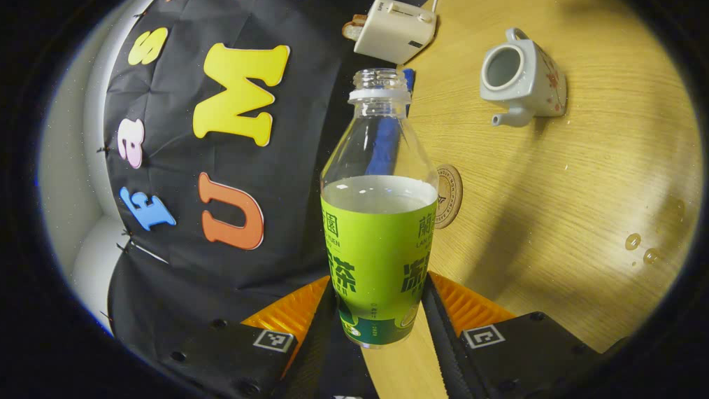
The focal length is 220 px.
What's the bottle at (380, 174)'s width in m?
Answer:
~0.051 m.
What's the distance between the bottle at (380, 174) and the round tan coaster at (448, 174) in m?
Answer:
~0.220 m.
What's the camera's distance to the bottle at (380, 174) in m?
Answer:
~0.092 m.
